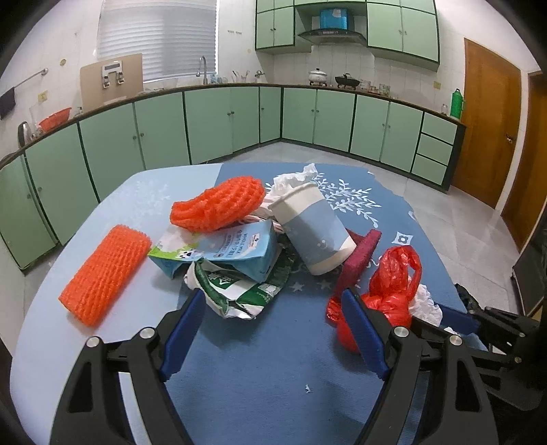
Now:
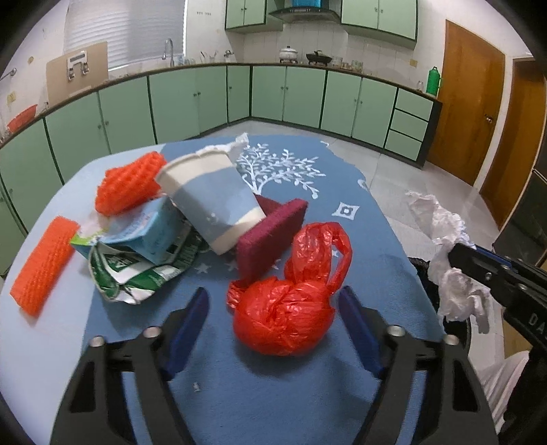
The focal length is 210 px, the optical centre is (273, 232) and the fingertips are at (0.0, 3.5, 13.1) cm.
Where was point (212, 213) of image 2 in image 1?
[322, 239]
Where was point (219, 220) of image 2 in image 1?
[328, 246]
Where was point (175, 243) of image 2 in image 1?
[269, 263]
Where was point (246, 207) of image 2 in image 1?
[342, 235]
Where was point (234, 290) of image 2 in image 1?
[333, 305]
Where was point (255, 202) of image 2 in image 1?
[346, 231]
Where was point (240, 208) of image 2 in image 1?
[338, 236]
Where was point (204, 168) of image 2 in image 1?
[308, 199]
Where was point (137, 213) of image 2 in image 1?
[235, 233]
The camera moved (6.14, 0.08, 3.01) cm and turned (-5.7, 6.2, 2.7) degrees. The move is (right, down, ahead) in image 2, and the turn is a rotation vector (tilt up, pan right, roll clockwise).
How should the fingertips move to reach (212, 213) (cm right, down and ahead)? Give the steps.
Match in image 1: (322, 239)
Lens distortion: small
Corrected for the turn = (322, 239) rotated by (5.7, -6.2, -2.7) degrees = (298, 216)
Shift in x = 298 - 212 = 86 px
Pixels from centre = 298 - 273 = 25 px
Depth = (focal length * move right - pixels from centre * move ahead) / shift = (210 * 6.14 - 25 * 3.01) / 86 = (1289.4 - 75.25) / 86 = 1214.15 / 86 = 14.1 cm
Right of the camera ~ -4.3 cm
Down from the camera ~ -1.4 cm
Offset = (right, down, depth) - fingertips = (-4.3, -1.4, 14.1) - (0.0, 3.5, 13.1) = (-4.3, -4.9, 1.0) cm
Between the fingers? no
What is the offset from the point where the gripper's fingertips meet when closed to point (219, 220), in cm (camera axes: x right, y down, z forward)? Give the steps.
Match in image 1: (328, 246)
Lens distortion: small
Corrected for the turn = (328, 246) rotated by (5.7, -6.2, -2.7) degrees = (304, 223)
Shift in x = 304 - 219 = 85 px
Pixels from centre = 304 - 273 = 31 px
Depth = (focal length * move right - pixels from centre * move ahead) / shift = (210 * 6.14 - 31 * 3.01) / 85 = (1289.4 - 93.31) / 85 = 1196.09 / 85 = 14.1 cm
Right of the camera = (x - centre x) * depth / focal length = (219 - 273) * 14.1 / 210 = -3.6 cm
Down from the camera = (y - centre y) * depth / focal length = (220 - 232) * 14.1 / 210 = -0.8 cm
Offset = (right, down, depth) - fingertips = (-3.6, -0.8, 14.1) - (0.0, 3.5, 13.1) = (-3.6, -4.3, 1.0) cm
Between the fingers? no
